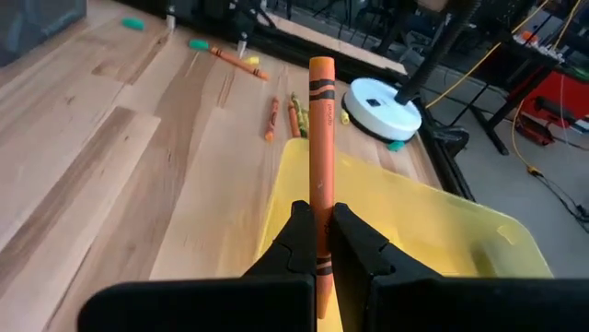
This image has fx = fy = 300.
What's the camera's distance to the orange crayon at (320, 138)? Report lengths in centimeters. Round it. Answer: About 10 cm.
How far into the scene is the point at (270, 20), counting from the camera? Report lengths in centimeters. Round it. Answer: It's about 51 cm away.
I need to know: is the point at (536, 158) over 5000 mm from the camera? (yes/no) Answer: No.
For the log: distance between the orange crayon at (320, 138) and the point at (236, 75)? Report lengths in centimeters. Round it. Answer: Estimated: 35 cm.
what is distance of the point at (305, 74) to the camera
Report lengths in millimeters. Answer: About 488 mm from the camera.
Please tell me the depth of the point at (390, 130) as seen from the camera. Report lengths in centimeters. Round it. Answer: The camera is 42 cm from the point at (390, 130).
